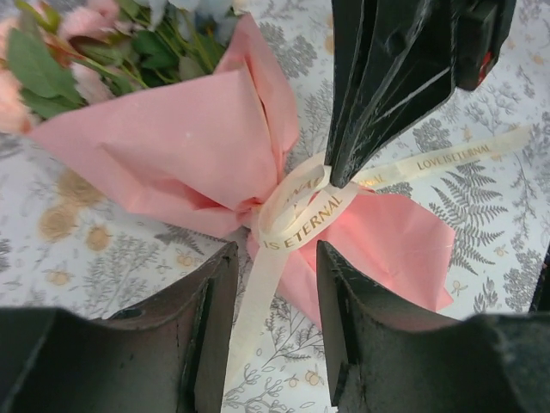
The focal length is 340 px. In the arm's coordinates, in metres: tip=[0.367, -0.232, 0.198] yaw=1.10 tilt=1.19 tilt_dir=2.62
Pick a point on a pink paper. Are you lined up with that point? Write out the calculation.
Pink paper: at (190, 154)
Going straight down, the gripper lands at: (250, 287)
Error right in the image ≈ -0.051 m
Error up in the image ≈ 0.081 m
Image right, in the arm's axes = (cos(yaw), sin(yaw)) = (cos(1.10), sin(1.10)) = (0.454, 0.891)
Image up, in the arm's axes = (-sin(yaw), cos(yaw)) = (-0.891, 0.454)
Move = error right · image right + error up · image up = -0.051 · (0.454, 0.891) + 0.081 · (-0.891, 0.454) = (-0.095, -0.009) m
Goal = tip + move = (0.367, -0.232) + (-0.095, -0.009) = (0.272, -0.241) m
Length of the move = √((-0.095)² + (-0.009)²) = 0.095 m
Lined up (within 0.02 m)? 0.095 ≥ 0.02, so no
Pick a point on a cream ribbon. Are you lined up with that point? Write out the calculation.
Cream ribbon: at (293, 217)
Going straight down, the gripper lands at: (250, 287)
Error right in the image ≈ 0.019 m
Error up in the image ≈ 0.035 m
Image right, in the arm's axes = (cos(yaw), sin(yaw)) = (cos(1.10), sin(1.10)) = (0.454, 0.891)
Image up, in the arm's axes = (-sin(yaw), cos(yaw)) = (-0.891, 0.454)
Move = error right · image right + error up · image up = 0.019 · (0.454, 0.891) + 0.035 · (-0.891, 0.454) = (-0.023, 0.033) m
Goal = tip + move = (0.367, -0.232) + (-0.023, 0.033) = (0.344, -0.199) m
Length of the move = √((-0.023)² + 0.033²) = 0.040 m
Lined up (within 0.02 m)? 0.040 ≥ 0.02, so no
